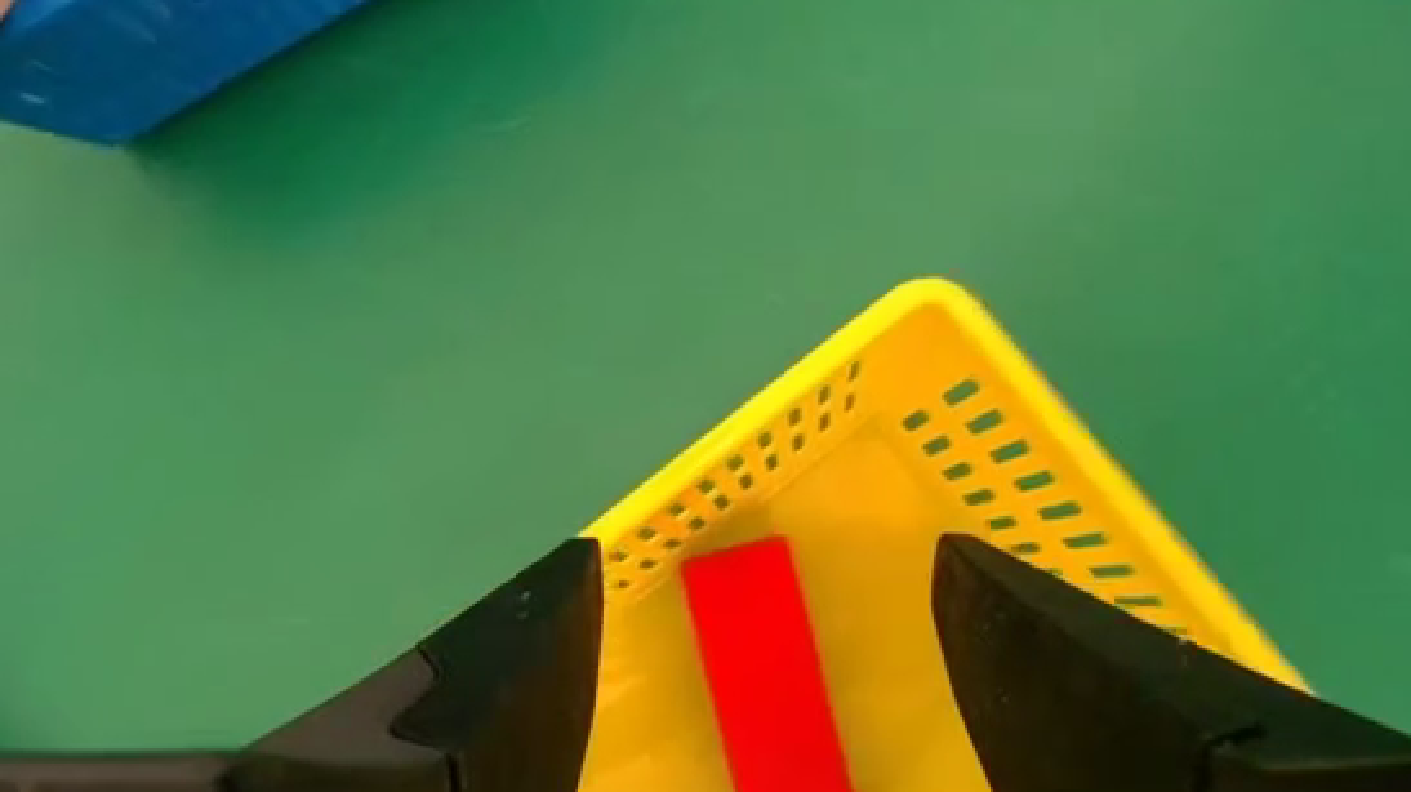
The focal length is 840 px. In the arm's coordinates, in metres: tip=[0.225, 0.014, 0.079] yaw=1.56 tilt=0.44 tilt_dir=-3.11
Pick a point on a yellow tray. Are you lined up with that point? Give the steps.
Yellow tray: pixel (1020, 481)
Where the gripper would land: (744, 558)
Gap right in the picture ≈ 0.053 m
Gap up in the picture ≈ 0.016 m
Picture right, in the arm's axes = (cos(yaw), sin(yaw)) = (cos(1.56), sin(1.56)) = (0.011, 1.000)
Picture up, in the arm's axes = (-sin(yaw), cos(yaw)) = (-1.000, 0.011)
Move = gap right × picture right + gap up × picture up = 0.053 × (0.011, 1.000) + 0.016 × (-1.000, 0.011) = (-0.015, 0.053) m
Goal = tip + move = (0.225, 0.014) + (-0.015, 0.053) = (0.210, 0.067) m
Distance to move = √((-0.015)² + 0.053²) = 0.055 m
Lined up (within 0.02 m)? 0.055 ≥ 0.02, so no
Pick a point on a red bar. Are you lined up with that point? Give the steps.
Red bar: pixel (764, 710)
Where the gripper would land: (744, 558)
Gap right in the picture ≈ 0.004 m
Gap up in the picture ≈ -0.031 m
Picture right, in the arm's axes = (cos(yaw), sin(yaw)) = (cos(1.56), sin(1.56)) = (0.011, 1.000)
Picture up, in the arm's axes = (-sin(yaw), cos(yaw)) = (-1.000, 0.011)
Move = gap right × picture right + gap up × picture up = 0.004 × (0.011, 1.000) + (-0.031) × (-1.000, 0.011) = (0.031, 0.004) m
Goal = tip + move = (0.225, 0.014) + (0.031, 0.004) = (0.256, 0.018) m
Distance to move = √(0.031² + 0.004²) = 0.031 m
Lined up (within 0.02 m)? 0.031 ≥ 0.02, so no
